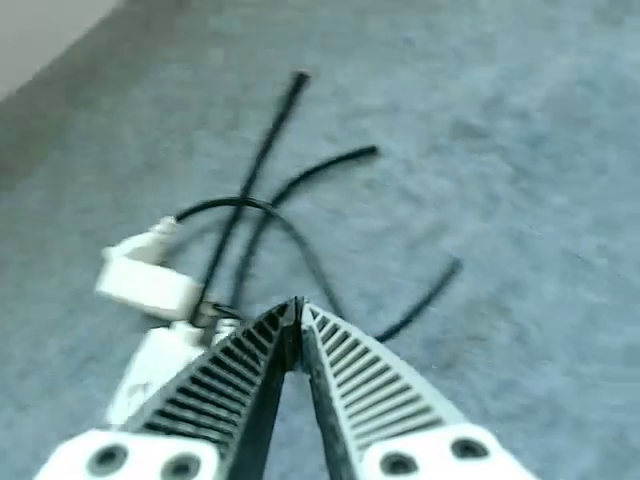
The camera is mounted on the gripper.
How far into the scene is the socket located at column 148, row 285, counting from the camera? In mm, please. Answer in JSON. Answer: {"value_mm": 215}
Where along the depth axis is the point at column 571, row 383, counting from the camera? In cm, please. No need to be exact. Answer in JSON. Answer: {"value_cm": 15}
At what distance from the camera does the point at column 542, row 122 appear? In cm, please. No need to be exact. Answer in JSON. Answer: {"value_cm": 19}
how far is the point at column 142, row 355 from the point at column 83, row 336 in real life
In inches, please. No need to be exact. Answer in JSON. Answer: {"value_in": 3}
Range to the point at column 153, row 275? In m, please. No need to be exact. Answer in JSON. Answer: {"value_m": 0.22}
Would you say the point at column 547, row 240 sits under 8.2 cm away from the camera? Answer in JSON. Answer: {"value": false}
